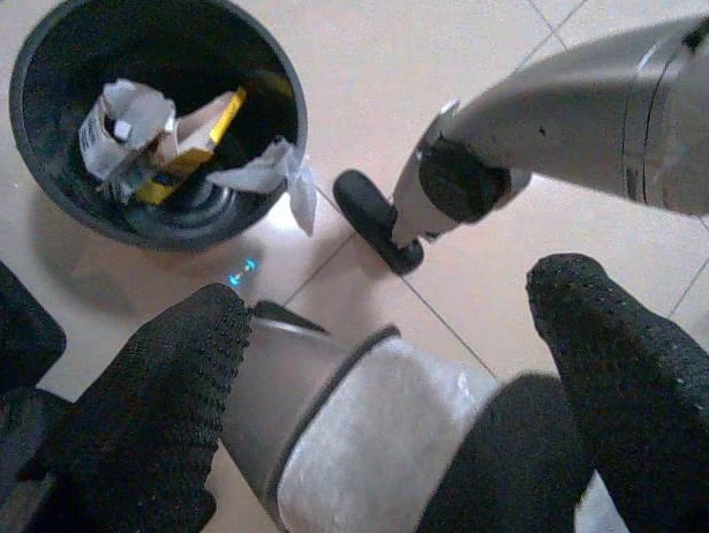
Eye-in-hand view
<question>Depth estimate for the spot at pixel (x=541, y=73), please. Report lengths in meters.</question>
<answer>0.263 m.</answer>
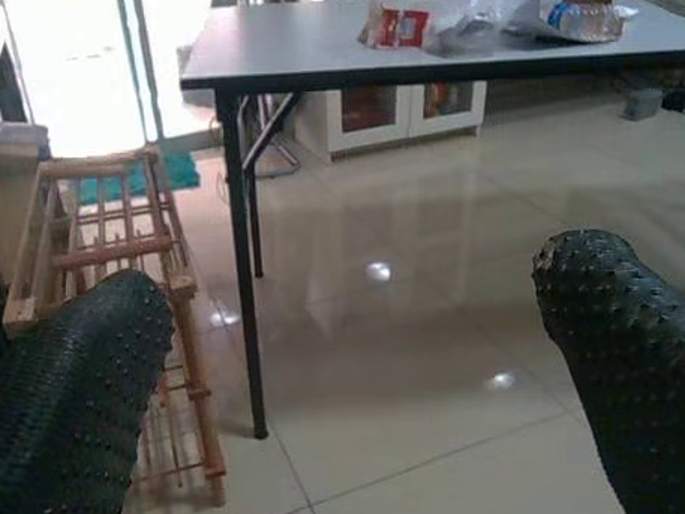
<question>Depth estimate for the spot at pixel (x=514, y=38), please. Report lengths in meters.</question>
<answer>0.857 m.</answer>
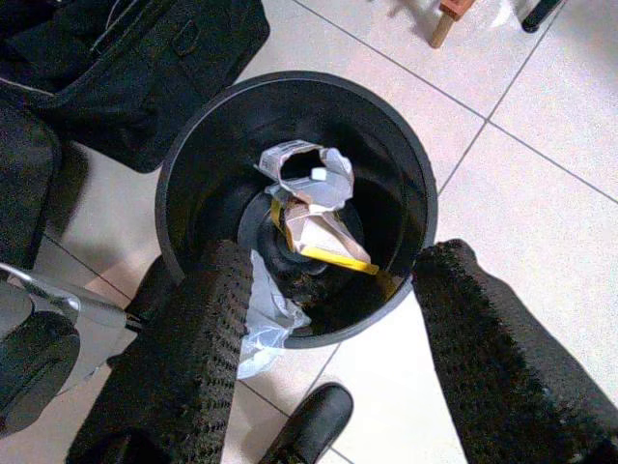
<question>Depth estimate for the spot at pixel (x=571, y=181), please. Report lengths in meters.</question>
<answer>0.614 m.</answer>
